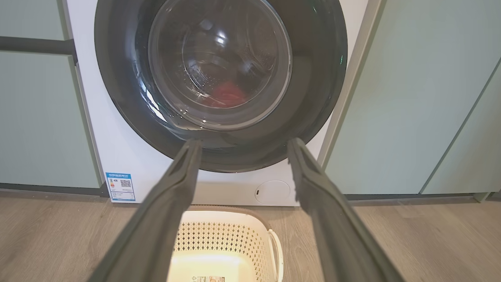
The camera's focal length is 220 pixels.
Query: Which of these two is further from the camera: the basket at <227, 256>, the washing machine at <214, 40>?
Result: The basket
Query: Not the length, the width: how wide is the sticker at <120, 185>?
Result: Approximately 7.1 centimetres
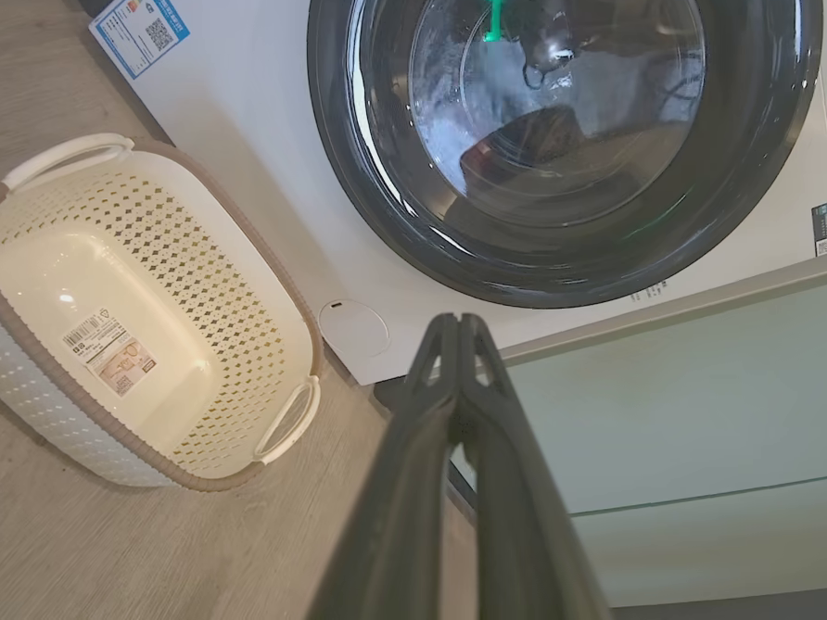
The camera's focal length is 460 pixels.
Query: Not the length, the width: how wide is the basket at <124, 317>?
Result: Approximately 30.3 centimetres
